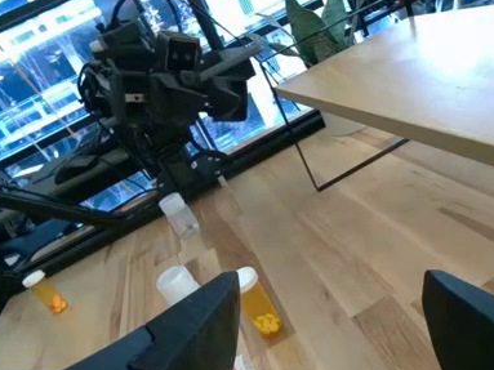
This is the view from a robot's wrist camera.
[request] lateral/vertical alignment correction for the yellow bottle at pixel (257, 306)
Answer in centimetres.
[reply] 4.5 centimetres left, 13.4 centimetres down.
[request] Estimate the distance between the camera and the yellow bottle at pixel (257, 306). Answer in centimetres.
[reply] Approximately 34.2 centimetres.
